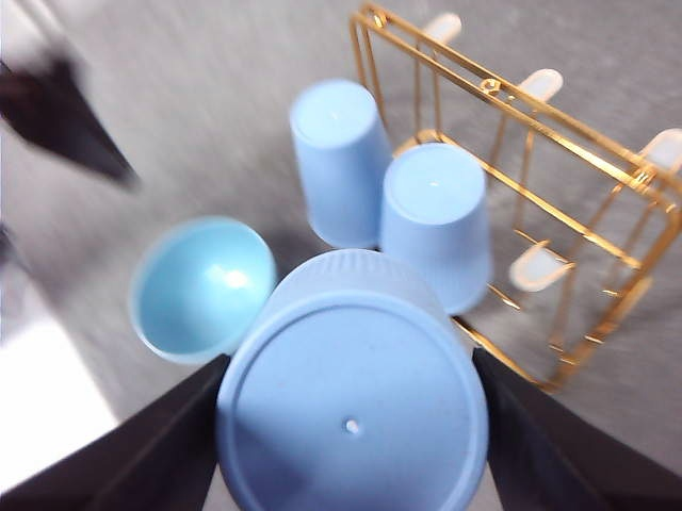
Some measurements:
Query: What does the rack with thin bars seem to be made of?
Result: Gold-coloured metal wire
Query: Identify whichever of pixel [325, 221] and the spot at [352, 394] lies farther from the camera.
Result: Probably pixel [325, 221].
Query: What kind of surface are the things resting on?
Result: A plain grey surface
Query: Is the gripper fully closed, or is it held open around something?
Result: Held open around something
